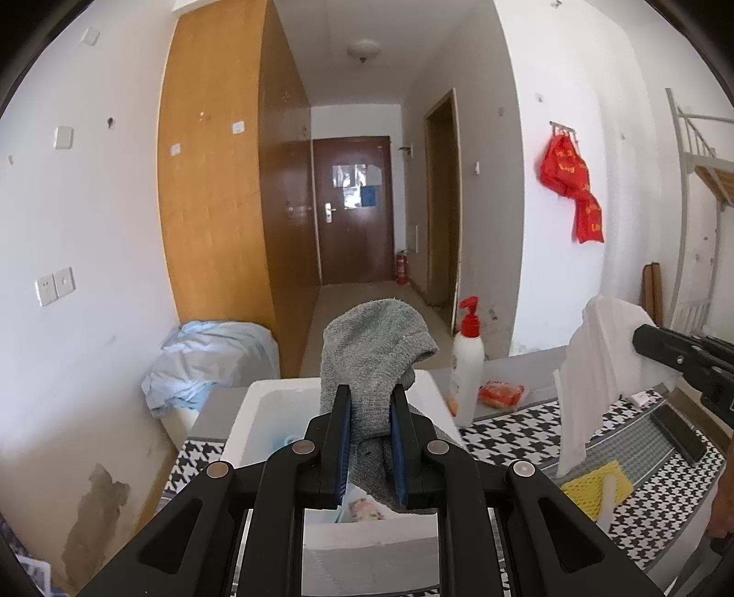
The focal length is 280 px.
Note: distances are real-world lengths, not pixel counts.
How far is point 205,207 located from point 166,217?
24.5 centimetres

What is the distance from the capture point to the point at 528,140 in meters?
1.03

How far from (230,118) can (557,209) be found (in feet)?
5.61

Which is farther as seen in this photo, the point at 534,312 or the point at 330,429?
the point at 534,312

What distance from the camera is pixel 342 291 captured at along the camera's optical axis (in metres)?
3.58

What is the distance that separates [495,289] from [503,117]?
3.366 ft

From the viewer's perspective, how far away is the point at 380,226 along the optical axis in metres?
3.65

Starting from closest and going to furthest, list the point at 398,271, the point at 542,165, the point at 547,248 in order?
the point at 542,165 < the point at 547,248 < the point at 398,271

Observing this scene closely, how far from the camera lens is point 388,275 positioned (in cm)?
391.4

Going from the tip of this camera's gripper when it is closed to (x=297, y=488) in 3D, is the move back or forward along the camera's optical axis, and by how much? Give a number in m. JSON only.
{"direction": "back", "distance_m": 0.067}

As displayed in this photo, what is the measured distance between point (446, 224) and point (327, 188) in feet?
5.62

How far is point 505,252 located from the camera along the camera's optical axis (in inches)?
56.08

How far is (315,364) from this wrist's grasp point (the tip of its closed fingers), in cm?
192.4

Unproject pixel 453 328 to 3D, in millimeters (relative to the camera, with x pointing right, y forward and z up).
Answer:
(699, 2272, -73)

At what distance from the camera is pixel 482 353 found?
1.158 ft

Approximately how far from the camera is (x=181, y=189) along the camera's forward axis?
106.7 centimetres

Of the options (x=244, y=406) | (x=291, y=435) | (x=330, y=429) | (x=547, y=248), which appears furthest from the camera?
(x=547, y=248)

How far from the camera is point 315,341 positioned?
2.33 metres

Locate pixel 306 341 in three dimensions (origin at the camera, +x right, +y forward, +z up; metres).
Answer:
(-0.512, 2.265, -0.180)

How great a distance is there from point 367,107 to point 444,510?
13.535 ft

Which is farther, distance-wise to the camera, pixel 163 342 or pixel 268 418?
pixel 163 342

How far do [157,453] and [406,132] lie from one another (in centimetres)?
389.4

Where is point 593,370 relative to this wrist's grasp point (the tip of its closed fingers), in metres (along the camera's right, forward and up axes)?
(0.158, 0.020, -0.001)

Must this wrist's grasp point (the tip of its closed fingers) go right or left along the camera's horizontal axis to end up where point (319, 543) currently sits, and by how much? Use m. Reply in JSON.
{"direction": "left", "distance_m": 0.027}

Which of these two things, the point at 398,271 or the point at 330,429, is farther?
the point at 398,271

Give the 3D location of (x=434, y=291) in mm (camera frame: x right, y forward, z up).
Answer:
(685, 2891, 296)

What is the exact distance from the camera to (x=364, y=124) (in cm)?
309.9
